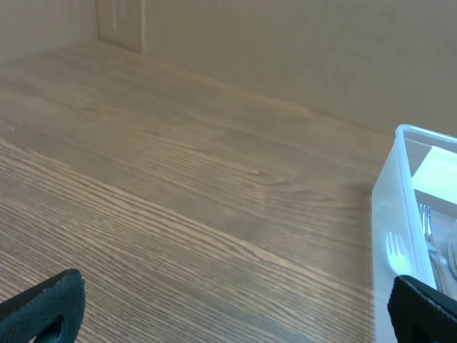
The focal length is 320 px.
Prompt: For alignment with the metal fork near (x=456, y=249), would you move the gripper left or right?
Response: The metal fork near (x=456, y=249) lies to the gripper's right.

Prompt: Advance the TCP 100 millimeters along its approach direction: would it remain short of the metal fork near (x=456, y=249)?
Response: Yes.

